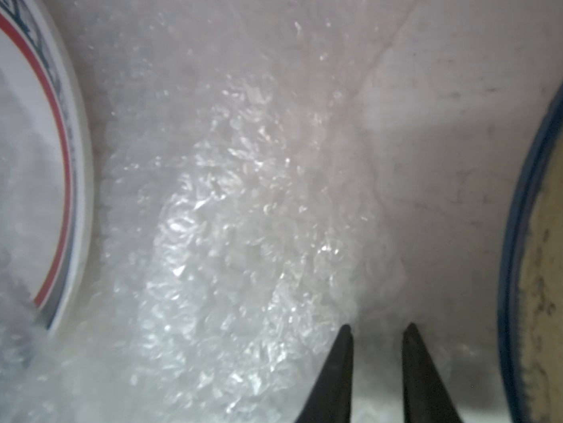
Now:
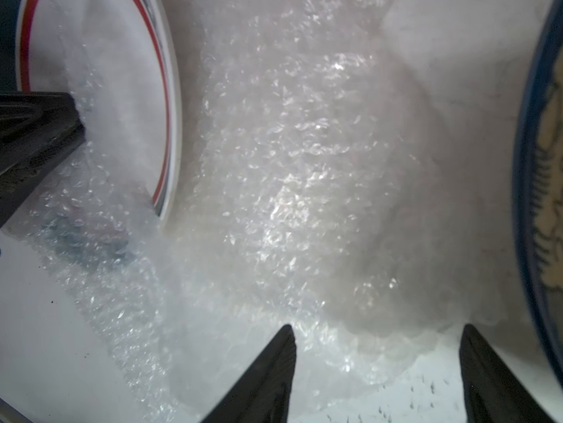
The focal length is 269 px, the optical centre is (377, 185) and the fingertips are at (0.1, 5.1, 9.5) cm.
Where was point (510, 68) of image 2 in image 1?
[469, 177]
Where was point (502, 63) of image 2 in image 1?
[462, 173]
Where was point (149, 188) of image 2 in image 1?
[29, 284]
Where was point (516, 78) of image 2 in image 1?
[476, 187]
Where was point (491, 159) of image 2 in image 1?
[455, 261]
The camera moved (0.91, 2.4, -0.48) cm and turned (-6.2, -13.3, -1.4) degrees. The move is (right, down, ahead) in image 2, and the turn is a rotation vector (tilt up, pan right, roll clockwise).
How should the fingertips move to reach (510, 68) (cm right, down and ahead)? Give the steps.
Match in image 1: (469, 177)
Lens distortion: small, but non-square pixels can throw off triangulation
Estimated depth ~ 8.5 cm
Right of the camera ~ 4.2 cm
Down from the camera ~ -3.5 cm
From the fingertips = (right, down, depth) - fingertips = (4.2, -3.5, 8.5) - (0.1, 5.1, 9.5) = (4.1, -8.6, -1.0) cm
Would closing now pinch that exact spot? no
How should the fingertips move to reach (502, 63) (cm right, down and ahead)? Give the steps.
Match in image 1: (462, 173)
Lens distortion: small, but non-square pixels can throw off triangulation
Estimated depth ~ 8.6 cm
Right of the camera ~ 4.0 cm
Down from the camera ~ -3.6 cm
From the fingertips = (right, down, depth) - fingertips = (4.0, -3.6, 8.6) - (0.1, 5.1, 9.5) = (3.9, -8.7, -0.9) cm
Would closing now pinch that exact spot? no
